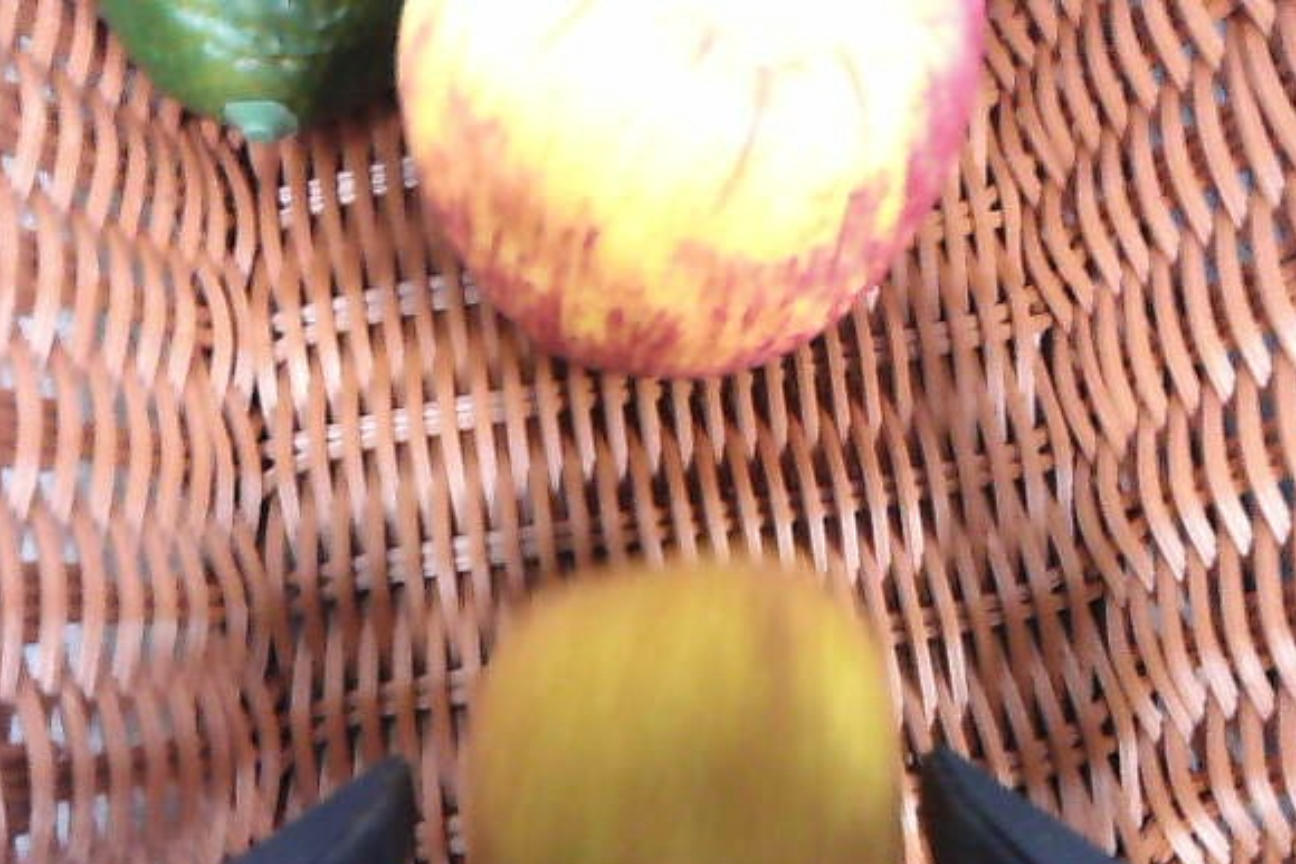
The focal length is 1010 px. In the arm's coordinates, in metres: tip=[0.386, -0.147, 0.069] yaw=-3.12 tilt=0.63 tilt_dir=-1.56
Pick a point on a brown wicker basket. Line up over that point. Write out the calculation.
Brown wicker basket: pixel (264, 469)
Where the gripper would land: (680, 780)
Error right in the image ≈ -0.065 m
Error up in the image ≈ 0.050 m
Image right, in the arm's axes = (cos(yaw), sin(yaw)) = (cos(-3.12), sin(-3.12)) = (-1.000, -0.022)
Image up, in the arm's axes = (-sin(yaw), cos(yaw)) = (0.022, -1.000)
Move = error right × image right + error up × image up = -0.065 × (-1.000, -0.022) + 0.050 × (0.022, -1.000) = (0.066, -0.049) m
Target = tip + move = (0.386, -0.147) + (0.066, -0.049) = (0.452, -0.196) m
Distance to move = √(0.066² + (-0.049)²) = 0.082 m
Lined up to begin with (within 0.02 m)? 0.082 ≥ 0.02, so no
